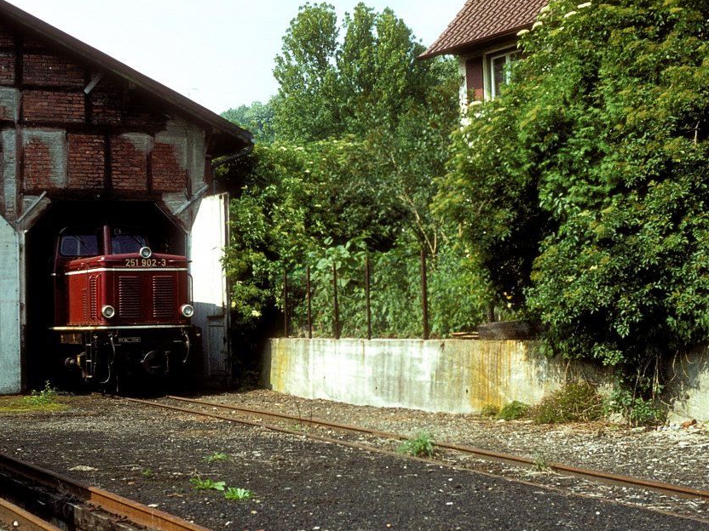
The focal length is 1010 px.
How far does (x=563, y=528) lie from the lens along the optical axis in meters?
6.67

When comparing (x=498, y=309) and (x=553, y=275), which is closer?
(x=553, y=275)

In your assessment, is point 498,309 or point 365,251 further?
point 365,251

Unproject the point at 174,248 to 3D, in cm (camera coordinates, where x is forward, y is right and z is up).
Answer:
(2285, -406, 39)

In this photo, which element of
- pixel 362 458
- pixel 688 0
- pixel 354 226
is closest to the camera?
pixel 362 458

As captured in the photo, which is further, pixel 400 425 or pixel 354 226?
pixel 354 226

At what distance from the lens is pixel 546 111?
41.3 ft

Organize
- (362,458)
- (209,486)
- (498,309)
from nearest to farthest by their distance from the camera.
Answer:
(209,486) → (362,458) → (498,309)

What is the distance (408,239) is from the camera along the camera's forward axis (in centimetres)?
2647

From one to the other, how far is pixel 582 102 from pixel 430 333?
464 cm

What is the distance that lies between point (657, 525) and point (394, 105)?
5033cm

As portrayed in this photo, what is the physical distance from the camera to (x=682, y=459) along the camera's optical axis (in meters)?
9.56

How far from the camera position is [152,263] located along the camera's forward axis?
18962mm

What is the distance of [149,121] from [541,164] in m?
10.8

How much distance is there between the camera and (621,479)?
829cm

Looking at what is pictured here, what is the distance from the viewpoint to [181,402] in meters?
17.8

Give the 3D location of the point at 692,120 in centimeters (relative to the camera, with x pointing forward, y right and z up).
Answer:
(1181, 393, 169)

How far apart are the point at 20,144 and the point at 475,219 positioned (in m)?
10.7

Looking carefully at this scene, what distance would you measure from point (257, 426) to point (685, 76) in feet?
22.4

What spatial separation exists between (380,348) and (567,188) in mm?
4705

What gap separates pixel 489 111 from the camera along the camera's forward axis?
1357 centimetres

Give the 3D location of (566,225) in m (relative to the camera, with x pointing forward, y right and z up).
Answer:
(12.30, 2.57, 0.49)

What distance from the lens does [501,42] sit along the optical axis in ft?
81.3
